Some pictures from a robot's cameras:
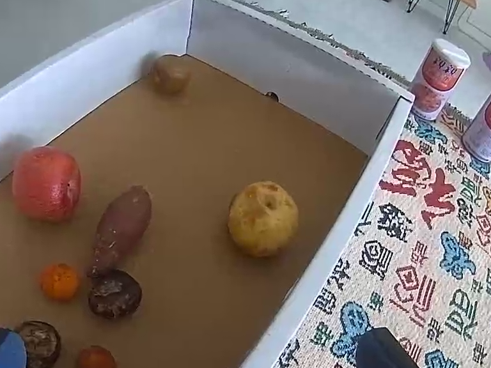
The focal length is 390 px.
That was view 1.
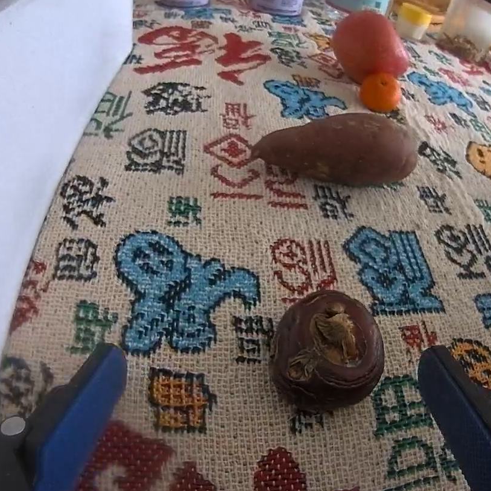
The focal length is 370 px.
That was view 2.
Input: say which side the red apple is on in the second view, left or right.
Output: right
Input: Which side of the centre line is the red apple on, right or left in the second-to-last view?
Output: left
